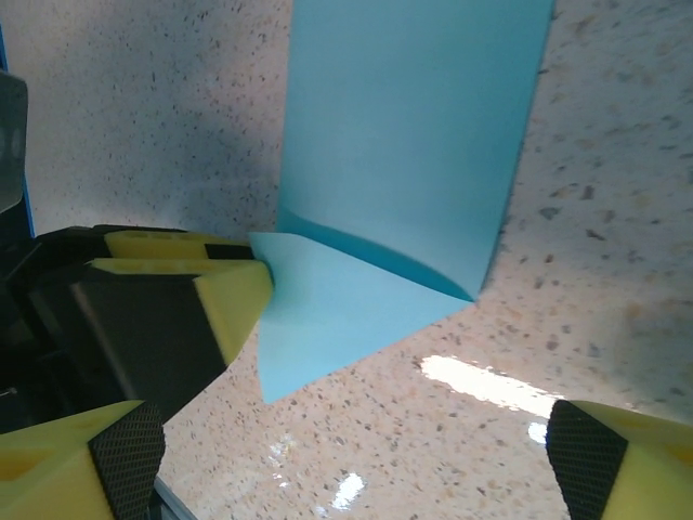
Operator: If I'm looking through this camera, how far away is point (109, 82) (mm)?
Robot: 290 mm
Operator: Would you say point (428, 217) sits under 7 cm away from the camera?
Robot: no
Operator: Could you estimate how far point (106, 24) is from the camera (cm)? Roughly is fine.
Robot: 28 cm
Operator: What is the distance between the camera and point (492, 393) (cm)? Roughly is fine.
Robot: 13 cm
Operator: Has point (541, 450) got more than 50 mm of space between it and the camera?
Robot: yes
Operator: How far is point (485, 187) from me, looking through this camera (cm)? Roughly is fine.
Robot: 12 cm
